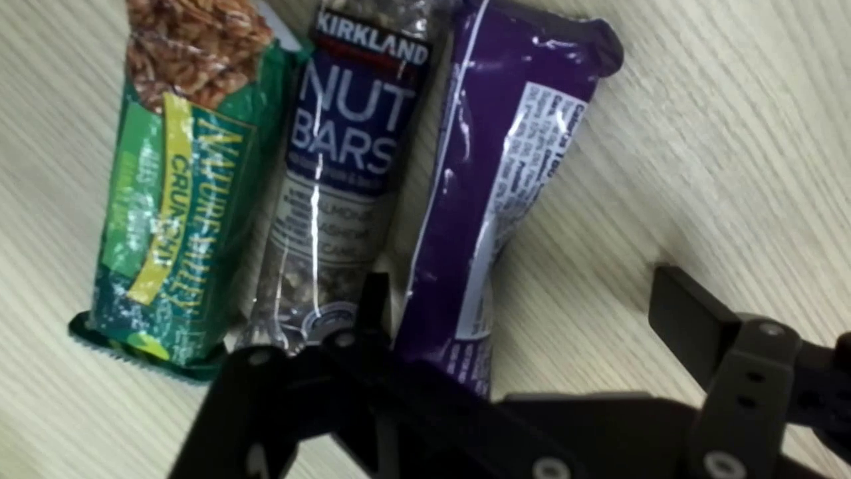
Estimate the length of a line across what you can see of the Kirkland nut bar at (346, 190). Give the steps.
Physical size: about 3.2 cm
Edges: (284, 176), (395, 202)
Size in pixels = sqrt((395 - 284)^2 + (202 - 176)^2) = 114 px
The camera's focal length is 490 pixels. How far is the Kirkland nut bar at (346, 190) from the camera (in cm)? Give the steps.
Distance = focal length * physical size / size in pixels = 490 * 3.2 / 114 = 13.8 cm
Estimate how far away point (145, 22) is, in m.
0.12
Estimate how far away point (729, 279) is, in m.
0.16
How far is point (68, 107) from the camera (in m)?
0.15
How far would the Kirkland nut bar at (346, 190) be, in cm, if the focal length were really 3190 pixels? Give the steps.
Distance = focal length * physical size / size in pixels = 3190 * 3.2 / 114 = 89.5 cm
